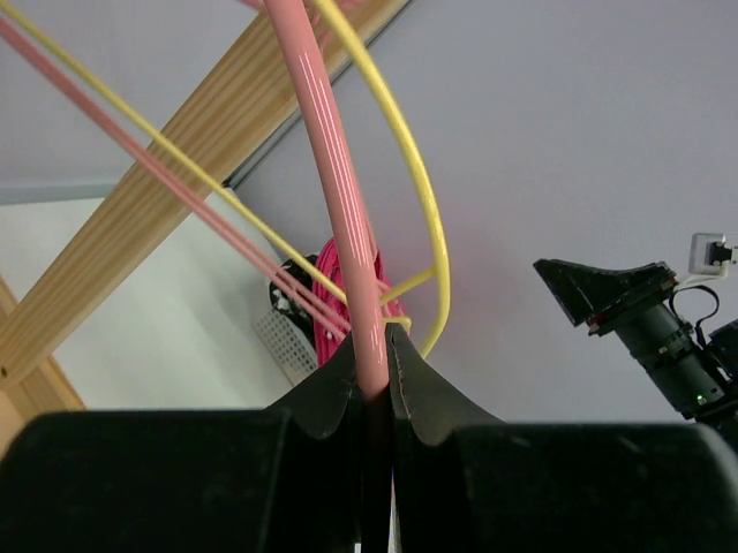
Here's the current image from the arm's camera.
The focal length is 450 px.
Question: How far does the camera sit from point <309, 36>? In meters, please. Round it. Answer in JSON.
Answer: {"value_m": 0.08}

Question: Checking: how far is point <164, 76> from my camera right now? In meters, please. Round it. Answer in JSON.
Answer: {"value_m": 0.58}

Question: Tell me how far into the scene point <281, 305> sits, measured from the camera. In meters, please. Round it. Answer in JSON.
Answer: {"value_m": 0.65}

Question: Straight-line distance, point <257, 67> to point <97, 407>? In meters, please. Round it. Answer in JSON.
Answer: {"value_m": 0.44}

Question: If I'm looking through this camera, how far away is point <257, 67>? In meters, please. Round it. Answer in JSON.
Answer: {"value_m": 0.24}

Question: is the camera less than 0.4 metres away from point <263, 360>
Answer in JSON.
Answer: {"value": false}

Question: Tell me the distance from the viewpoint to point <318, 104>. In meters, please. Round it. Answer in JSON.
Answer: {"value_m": 0.08}

